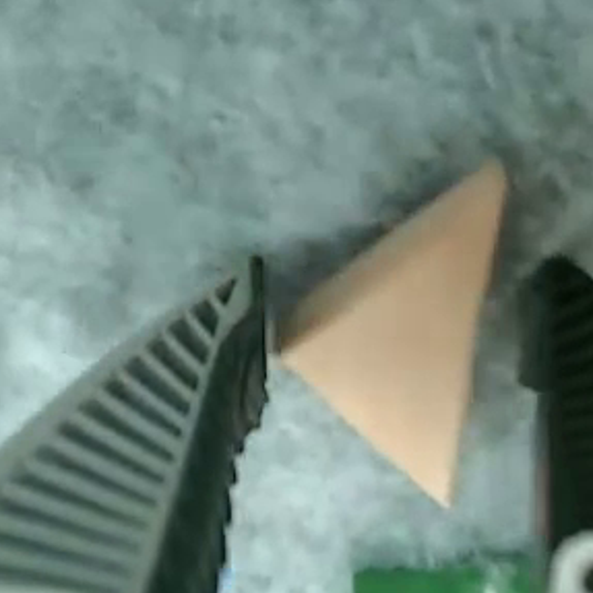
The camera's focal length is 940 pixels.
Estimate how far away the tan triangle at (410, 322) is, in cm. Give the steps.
Physical span: about 2.1 cm
Edge pixels: (300, 303), (477, 334)
Apparent span = sqrt((477 - 300)^2 + (334 - 303)^2) = 180 px
Distance from the camera = focal length * physical span / apparent span = 940 * 2.1 / 180 = 11.0 cm
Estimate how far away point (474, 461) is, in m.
0.130
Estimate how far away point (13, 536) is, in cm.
8.0
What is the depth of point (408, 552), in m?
0.140
